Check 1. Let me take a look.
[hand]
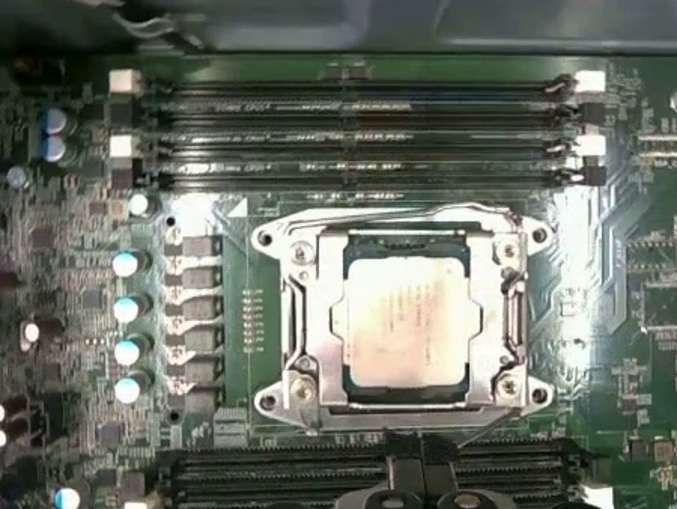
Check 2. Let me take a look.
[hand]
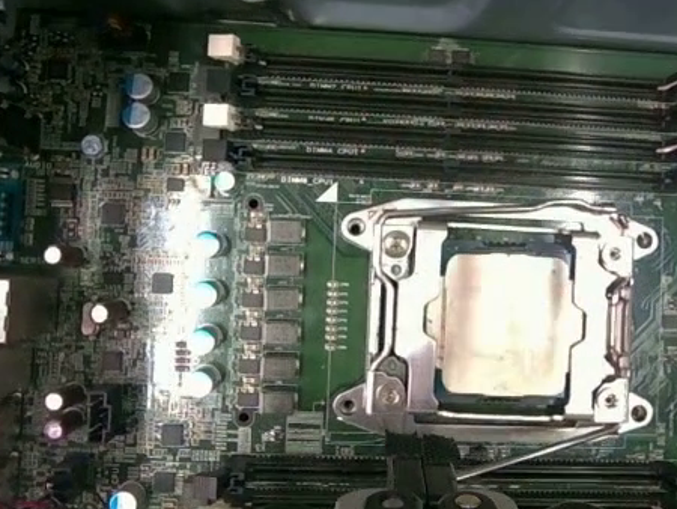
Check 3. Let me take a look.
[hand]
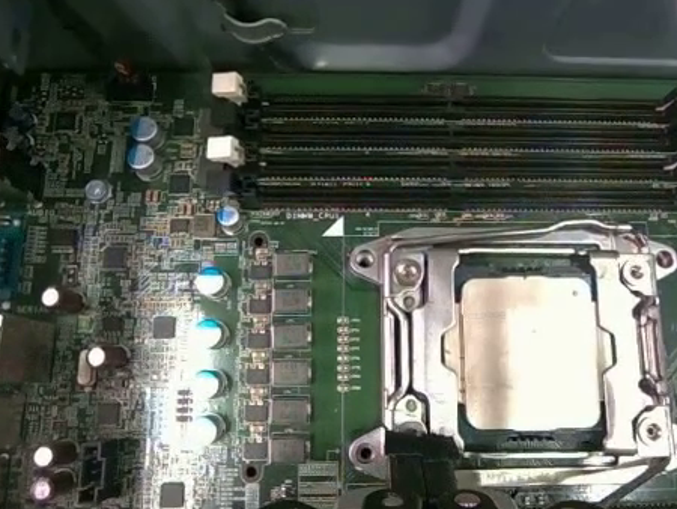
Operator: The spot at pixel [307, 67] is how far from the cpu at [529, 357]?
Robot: about 11.6 cm
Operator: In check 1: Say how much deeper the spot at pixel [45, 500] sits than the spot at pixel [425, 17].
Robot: about 3.9 cm
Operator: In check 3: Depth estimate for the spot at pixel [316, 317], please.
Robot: about 18.1 cm
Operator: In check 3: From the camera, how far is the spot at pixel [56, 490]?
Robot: about 16.4 cm
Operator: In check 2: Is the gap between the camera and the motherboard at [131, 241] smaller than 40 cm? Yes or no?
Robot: yes
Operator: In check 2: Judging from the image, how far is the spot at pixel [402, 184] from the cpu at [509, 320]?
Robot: about 5.4 cm
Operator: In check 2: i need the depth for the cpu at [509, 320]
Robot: about 18.2 cm
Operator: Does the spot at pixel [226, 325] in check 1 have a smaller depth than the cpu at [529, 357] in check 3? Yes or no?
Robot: no
